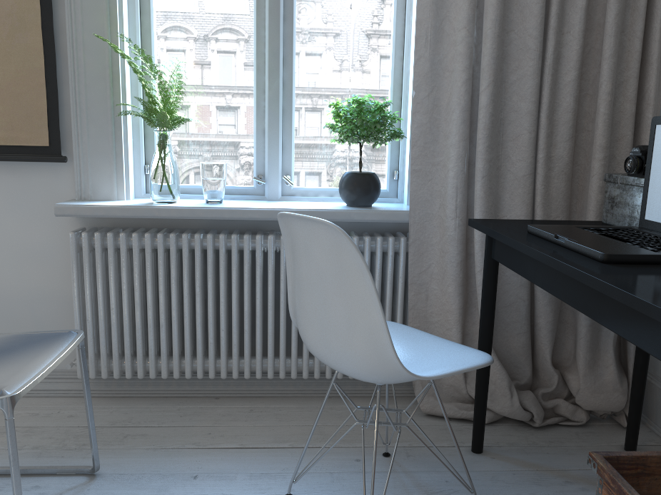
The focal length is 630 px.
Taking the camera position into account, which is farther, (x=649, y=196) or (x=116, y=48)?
(x=116, y=48)

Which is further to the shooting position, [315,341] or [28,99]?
[28,99]

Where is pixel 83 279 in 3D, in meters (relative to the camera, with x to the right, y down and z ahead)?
(-0.90, 0.12, 2.32)

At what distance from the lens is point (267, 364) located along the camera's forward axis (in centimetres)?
238

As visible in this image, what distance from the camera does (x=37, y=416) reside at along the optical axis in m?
2.24

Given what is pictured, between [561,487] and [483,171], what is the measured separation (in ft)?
3.31

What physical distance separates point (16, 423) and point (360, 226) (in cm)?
140

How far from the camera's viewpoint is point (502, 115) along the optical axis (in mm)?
2138

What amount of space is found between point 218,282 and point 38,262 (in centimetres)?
67

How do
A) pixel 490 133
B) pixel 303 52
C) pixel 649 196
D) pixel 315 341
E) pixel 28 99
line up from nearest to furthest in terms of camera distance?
pixel 315 341, pixel 649 196, pixel 490 133, pixel 28 99, pixel 303 52

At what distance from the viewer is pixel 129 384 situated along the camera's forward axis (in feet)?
8.00

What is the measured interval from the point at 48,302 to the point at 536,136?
1874 millimetres

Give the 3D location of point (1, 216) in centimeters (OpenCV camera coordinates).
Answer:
(-121, -11, 234)

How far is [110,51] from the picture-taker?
2246 mm

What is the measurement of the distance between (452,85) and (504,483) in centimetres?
127

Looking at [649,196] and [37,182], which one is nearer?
[649,196]

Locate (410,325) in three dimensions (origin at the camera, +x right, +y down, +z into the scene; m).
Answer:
(0.29, 0.28, 2.29)

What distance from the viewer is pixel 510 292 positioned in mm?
2202

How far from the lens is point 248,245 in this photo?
226 centimetres

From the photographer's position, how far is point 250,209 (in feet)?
7.21

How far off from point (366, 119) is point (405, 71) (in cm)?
36

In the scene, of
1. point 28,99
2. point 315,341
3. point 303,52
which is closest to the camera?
point 315,341

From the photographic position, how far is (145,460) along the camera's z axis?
1.95m
